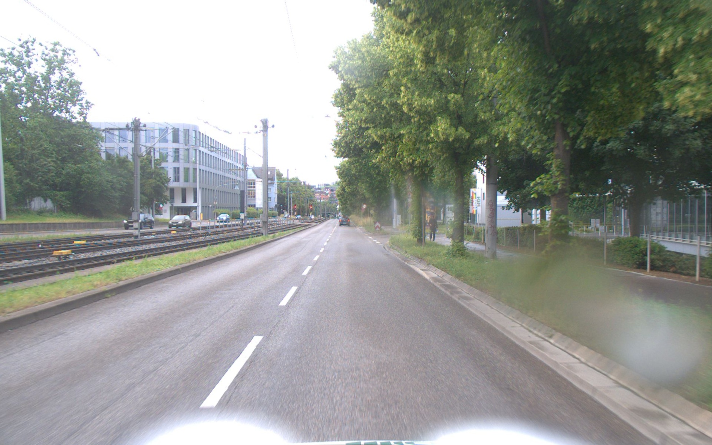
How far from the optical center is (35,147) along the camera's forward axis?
58952 millimetres

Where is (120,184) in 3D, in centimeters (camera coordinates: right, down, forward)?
(-2746, -375, 6804)

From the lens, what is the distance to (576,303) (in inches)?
325

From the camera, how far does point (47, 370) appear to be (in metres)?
6.05

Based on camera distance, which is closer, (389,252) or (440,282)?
(440,282)

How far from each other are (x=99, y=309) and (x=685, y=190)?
704 inches

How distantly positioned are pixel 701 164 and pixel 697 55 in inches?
500

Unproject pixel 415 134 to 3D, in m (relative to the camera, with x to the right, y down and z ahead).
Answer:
(1.70, -2.54, 18.85)

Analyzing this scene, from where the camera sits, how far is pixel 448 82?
1876 centimetres

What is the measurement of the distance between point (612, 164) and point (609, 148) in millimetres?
533

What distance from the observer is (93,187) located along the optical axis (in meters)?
62.5

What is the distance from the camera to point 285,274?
1686 centimetres

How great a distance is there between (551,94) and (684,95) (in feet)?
10.2

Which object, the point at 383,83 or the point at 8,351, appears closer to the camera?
the point at 8,351

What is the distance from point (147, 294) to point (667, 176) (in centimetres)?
1593

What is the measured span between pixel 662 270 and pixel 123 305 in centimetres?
1444

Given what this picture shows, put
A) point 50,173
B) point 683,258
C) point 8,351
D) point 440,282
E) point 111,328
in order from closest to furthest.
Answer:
point 8,351 < point 111,328 < point 440,282 < point 683,258 < point 50,173

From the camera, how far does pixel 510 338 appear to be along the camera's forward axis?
8001 mm

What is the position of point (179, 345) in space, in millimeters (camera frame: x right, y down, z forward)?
(-2261, 1487, 7417)

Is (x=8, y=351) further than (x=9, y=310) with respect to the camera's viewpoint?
No

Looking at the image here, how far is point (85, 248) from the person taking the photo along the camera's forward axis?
2897 cm

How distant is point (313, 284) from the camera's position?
14.2 m

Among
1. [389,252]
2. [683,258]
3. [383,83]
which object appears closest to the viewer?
[683,258]
